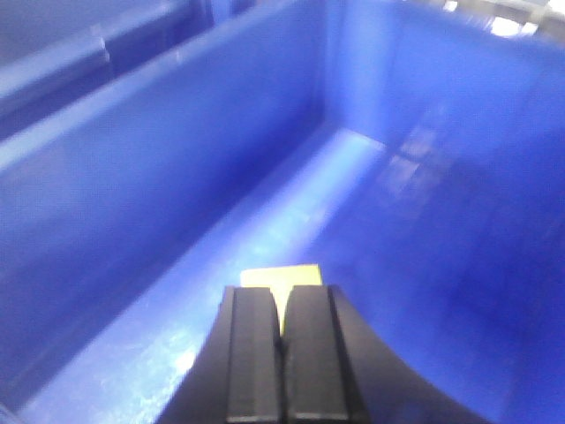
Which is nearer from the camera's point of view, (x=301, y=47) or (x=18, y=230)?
(x=18, y=230)

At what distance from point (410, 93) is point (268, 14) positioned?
17.3 centimetres

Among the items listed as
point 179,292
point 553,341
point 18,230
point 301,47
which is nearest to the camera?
point 18,230

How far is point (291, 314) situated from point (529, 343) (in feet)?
1.053

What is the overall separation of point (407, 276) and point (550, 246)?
147 mm

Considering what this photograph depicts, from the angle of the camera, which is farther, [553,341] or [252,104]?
[252,104]

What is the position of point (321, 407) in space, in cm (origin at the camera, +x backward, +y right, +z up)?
(-7.7, 0.7, -3.7)

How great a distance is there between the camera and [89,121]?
271mm

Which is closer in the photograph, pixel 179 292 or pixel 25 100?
pixel 25 100

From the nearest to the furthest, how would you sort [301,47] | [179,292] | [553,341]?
[553,341] < [179,292] < [301,47]

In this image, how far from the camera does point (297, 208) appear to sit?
0.441m

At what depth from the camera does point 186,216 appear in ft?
1.317

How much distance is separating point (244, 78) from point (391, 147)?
0.204 meters

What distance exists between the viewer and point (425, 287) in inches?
14.98

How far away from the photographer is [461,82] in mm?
421

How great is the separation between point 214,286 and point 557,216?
0.328 meters

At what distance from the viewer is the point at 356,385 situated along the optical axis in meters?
0.076

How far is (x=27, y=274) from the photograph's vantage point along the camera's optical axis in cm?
28.2

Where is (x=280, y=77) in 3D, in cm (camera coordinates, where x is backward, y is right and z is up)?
(-43.8, -0.2, 12.1)

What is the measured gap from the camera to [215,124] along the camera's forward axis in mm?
379

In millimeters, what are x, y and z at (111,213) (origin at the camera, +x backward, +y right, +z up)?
(-320, -124, -12)

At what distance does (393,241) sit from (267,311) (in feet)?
1.080

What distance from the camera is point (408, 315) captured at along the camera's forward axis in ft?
1.183
